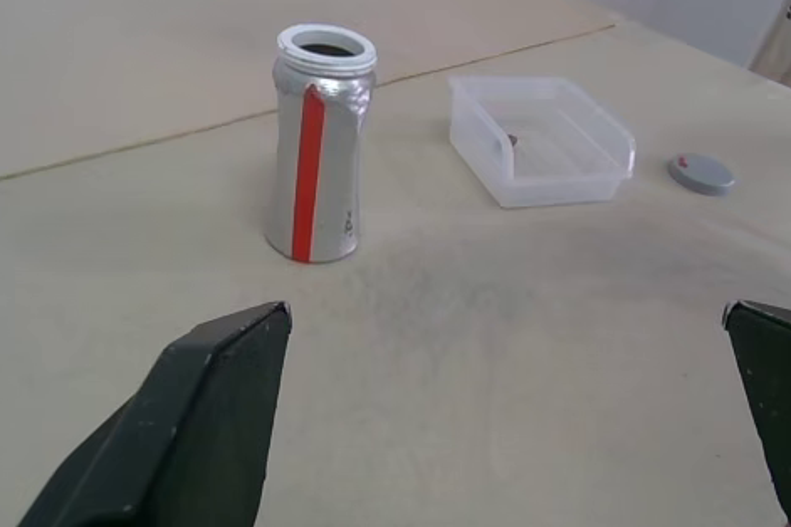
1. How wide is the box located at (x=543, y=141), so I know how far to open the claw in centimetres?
Approximately 12.2cm.
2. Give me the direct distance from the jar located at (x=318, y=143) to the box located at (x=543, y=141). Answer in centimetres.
Approximately 23.6cm.
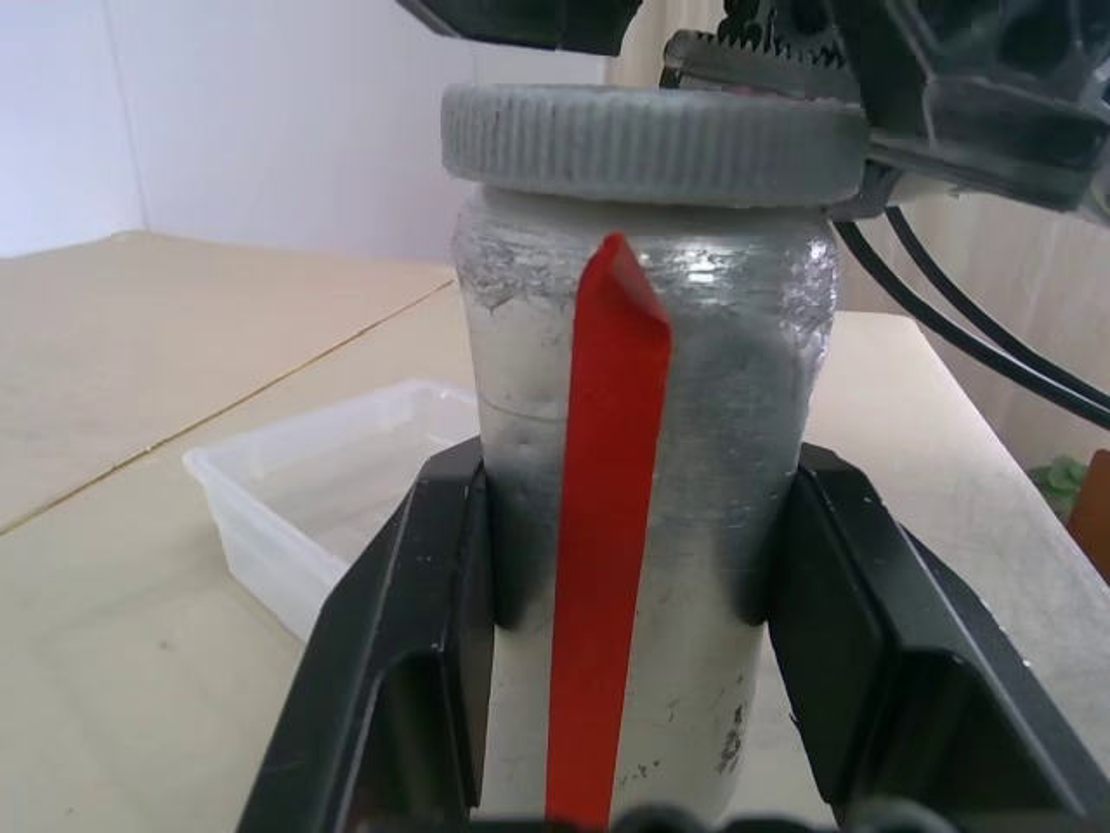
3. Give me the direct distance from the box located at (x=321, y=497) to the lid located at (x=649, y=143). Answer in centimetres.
Approximately 23.5cm.
